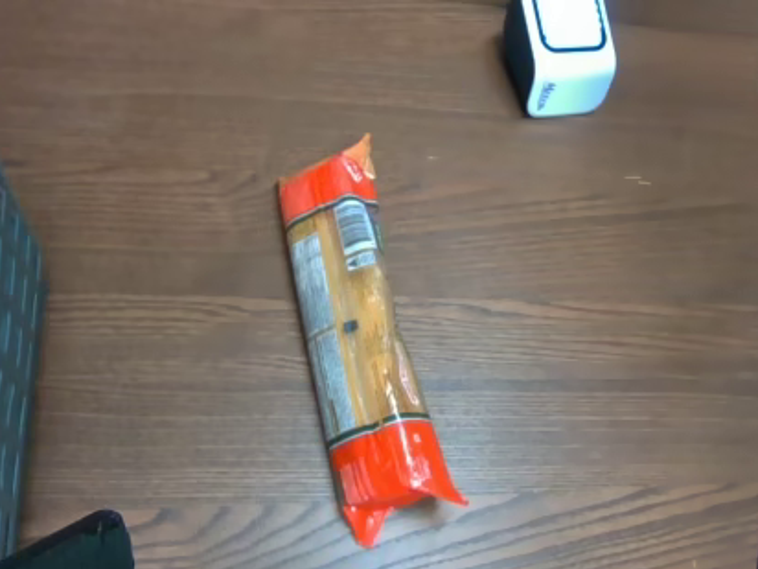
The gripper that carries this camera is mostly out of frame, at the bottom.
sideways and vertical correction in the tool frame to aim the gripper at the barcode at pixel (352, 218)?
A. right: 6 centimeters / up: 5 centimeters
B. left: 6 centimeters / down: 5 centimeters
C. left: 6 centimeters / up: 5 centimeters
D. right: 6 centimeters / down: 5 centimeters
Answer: B.
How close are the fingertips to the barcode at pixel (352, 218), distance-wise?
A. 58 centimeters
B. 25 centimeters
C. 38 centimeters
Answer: C.
